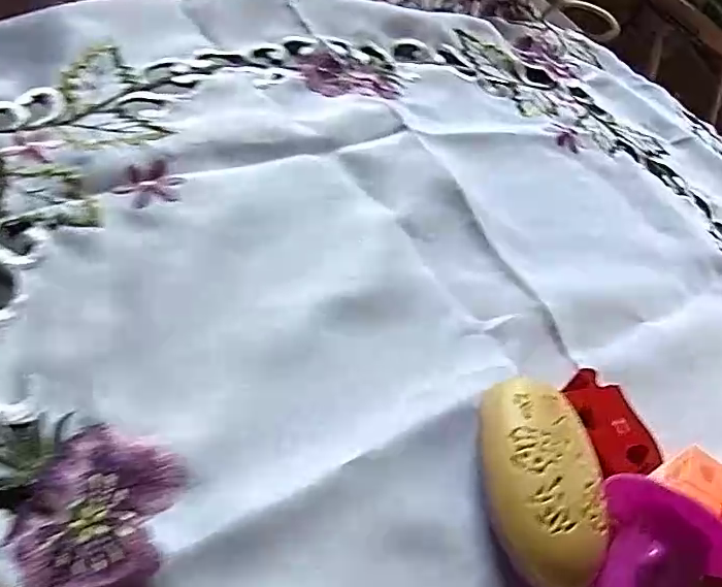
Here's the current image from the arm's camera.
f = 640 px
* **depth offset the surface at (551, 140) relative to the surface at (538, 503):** 8.2 inches
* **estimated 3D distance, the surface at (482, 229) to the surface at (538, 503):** 5.9 inches
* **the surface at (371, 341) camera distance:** 9.0 inches
